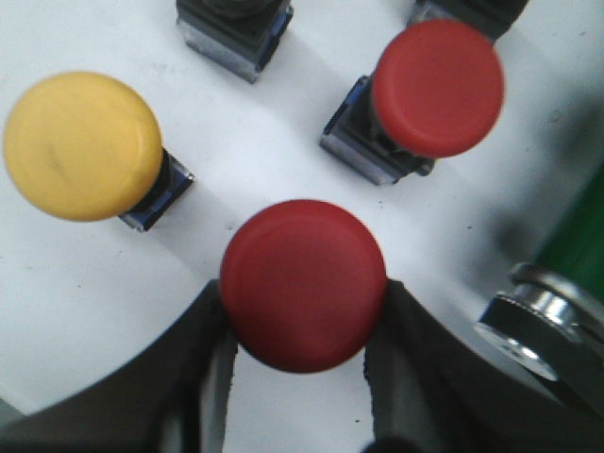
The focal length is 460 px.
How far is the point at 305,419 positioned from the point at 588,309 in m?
0.116

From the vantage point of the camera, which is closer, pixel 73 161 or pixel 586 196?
pixel 73 161

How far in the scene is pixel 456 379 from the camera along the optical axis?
0.075m

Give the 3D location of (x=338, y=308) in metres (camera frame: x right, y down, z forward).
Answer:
(0.008, 0.024, 0.110)

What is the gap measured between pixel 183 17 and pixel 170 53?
30 mm

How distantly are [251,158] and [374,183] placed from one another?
55mm

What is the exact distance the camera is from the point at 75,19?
189mm

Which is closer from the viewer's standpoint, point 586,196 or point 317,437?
point 586,196

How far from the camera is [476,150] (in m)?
0.210

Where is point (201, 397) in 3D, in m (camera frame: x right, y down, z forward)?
(-0.019, 0.035, 0.086)

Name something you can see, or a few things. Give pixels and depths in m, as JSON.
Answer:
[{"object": "yellow button", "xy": [83, 145], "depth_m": 0.117}, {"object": "red button", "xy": [302, 274], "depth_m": 0.110}]

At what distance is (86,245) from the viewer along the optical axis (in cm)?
18.5

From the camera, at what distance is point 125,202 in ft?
0.396

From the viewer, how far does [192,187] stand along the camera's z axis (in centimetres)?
19.2

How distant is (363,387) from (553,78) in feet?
0.541

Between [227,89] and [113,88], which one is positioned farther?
[227,89]

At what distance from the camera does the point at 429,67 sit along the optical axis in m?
0.130

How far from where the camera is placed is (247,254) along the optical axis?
110mm
